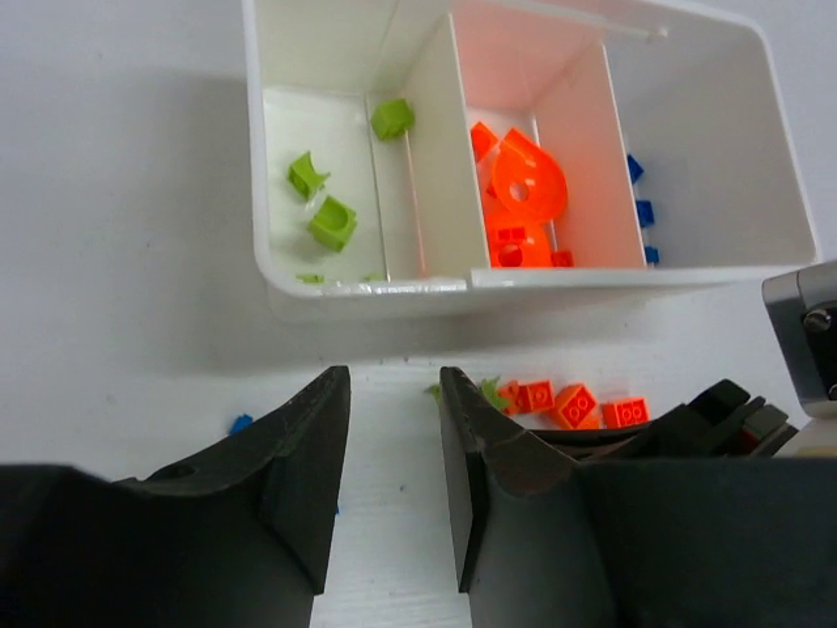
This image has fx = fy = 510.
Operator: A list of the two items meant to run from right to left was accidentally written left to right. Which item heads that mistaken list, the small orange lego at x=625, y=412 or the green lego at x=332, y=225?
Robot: the green lego
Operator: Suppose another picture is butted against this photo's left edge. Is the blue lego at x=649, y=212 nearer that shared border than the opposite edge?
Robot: no
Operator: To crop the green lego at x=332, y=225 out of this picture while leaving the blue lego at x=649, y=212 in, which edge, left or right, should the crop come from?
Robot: left
